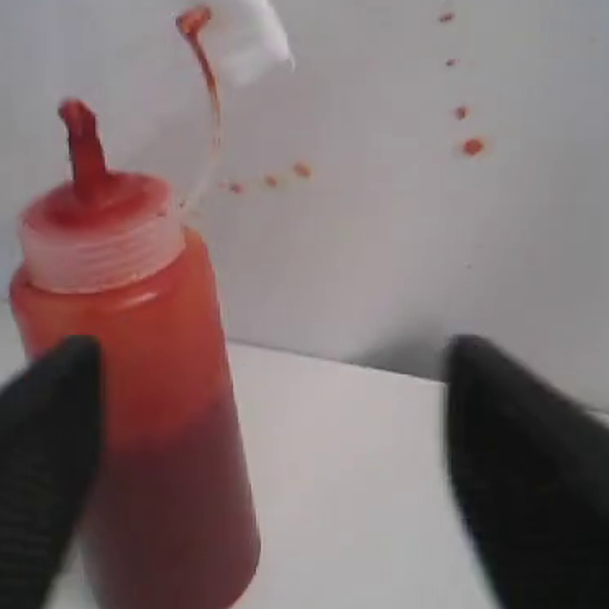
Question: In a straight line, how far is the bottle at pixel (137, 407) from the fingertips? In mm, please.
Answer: 161 millimetres

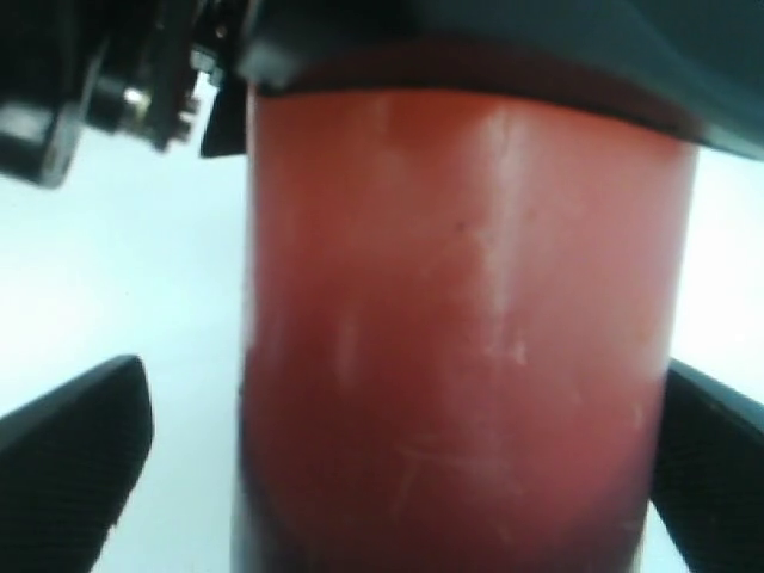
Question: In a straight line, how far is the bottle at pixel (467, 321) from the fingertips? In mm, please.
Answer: 56 millimetres

